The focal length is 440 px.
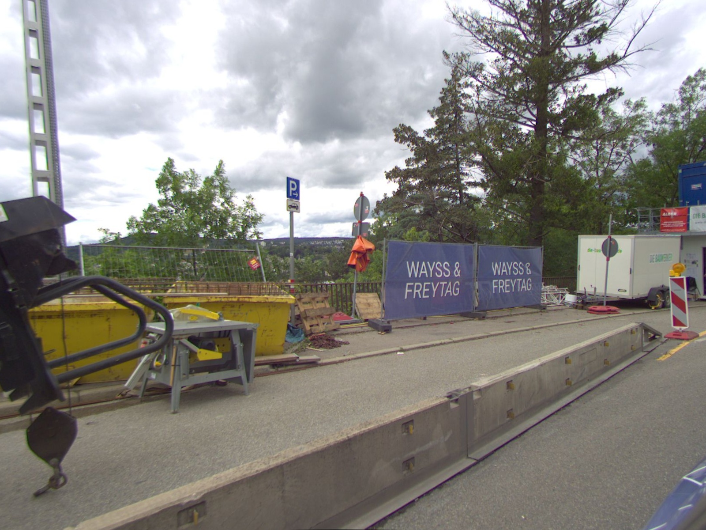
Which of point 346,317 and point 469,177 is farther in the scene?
point 469,177

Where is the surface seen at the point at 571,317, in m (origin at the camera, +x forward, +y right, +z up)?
(12.28, 6.05, -1.40)

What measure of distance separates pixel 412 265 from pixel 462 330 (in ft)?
5.98

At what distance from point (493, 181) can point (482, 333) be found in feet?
33.3

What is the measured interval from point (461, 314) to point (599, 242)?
6.87 metres

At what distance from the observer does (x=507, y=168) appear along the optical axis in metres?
18.6

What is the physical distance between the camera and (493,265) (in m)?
12.6

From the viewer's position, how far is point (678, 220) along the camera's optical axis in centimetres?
1852

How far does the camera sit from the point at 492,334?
9.71m

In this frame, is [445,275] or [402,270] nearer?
[402,270]

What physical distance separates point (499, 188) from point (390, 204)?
4.56 meters

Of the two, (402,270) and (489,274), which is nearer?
(402,270)

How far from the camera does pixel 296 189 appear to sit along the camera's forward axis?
29.0 ft

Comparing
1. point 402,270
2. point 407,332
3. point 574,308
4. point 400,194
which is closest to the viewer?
point 407,332

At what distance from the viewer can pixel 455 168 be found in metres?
20.5

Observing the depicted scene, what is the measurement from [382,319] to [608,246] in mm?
8562

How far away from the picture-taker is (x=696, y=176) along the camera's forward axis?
18.8 meters

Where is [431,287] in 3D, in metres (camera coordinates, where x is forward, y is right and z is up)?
(10.85, 1.93, -0.54)

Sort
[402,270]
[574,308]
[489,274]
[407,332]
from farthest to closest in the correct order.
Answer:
1. [574,308]
2. [489,274]
3. [402,270]
4. [407,332]

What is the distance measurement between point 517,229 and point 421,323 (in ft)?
55.2

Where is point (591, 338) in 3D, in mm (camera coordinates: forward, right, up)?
(9086, 4879, -1436)

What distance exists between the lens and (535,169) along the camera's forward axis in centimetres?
1767

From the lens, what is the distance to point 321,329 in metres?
8.85
